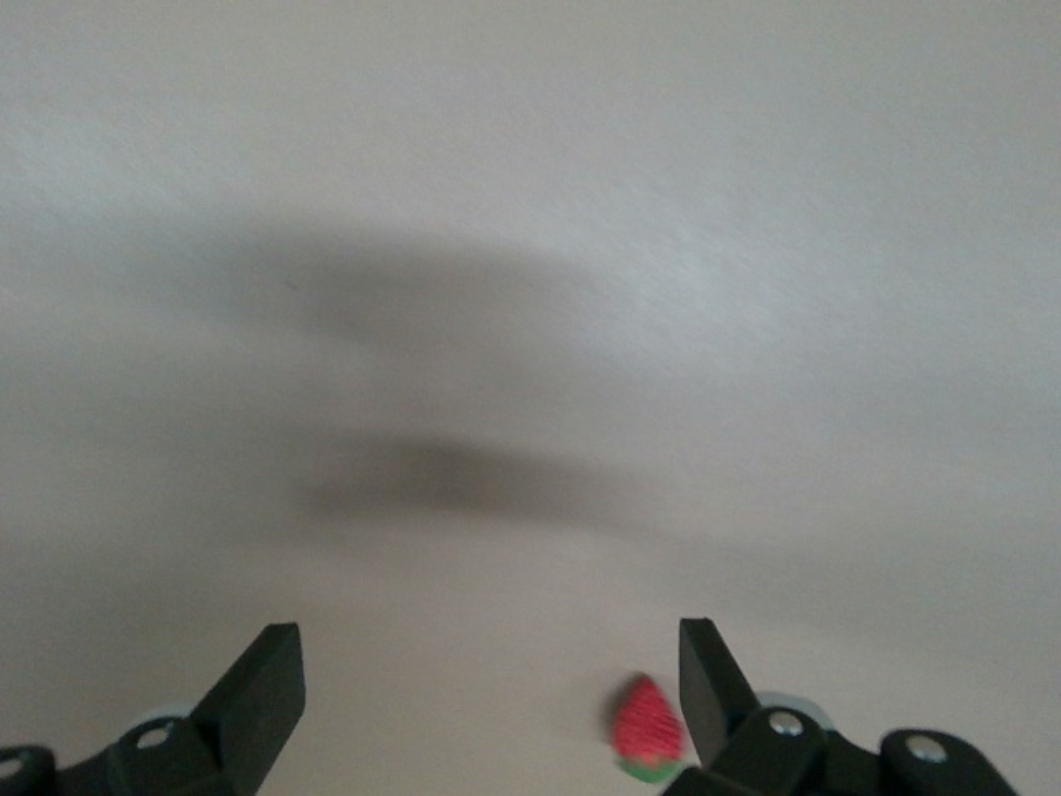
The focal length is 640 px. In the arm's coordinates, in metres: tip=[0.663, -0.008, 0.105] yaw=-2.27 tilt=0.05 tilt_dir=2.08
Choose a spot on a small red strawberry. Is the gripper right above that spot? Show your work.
Small red strawberry: at (647, 728)
Going straight down, the gripper lands at: (511, 498)
Error right in the picture ≈ 0.057 m
Error up in the picture ≈ -0.097 m
Picture right, in the arm's axes = (cos(yaw), sin(yaw)) = (cos(-2.27), sin(-2.27)) = (-0.644, -0.765)
Picture up, in the arm's axes = (-sin(yaw), cos(yaw)) = (0.765, -0.644)
Move = error right × picture right + error up × picture up = 0.057 × (-0.644, -0.765) + (-0.097) × (0.765, -0.644) = (-0.111, 0.019) m
New position = tip + move = (0.663, -0.008) + (-0.111, 0.019) = (0.552, 0.011) m
Distance to move = √((-0.111)² + 0.019²) = 0.113 m
Lined up (within 0.02 m)? 0.113 ≥ 0.02, so no
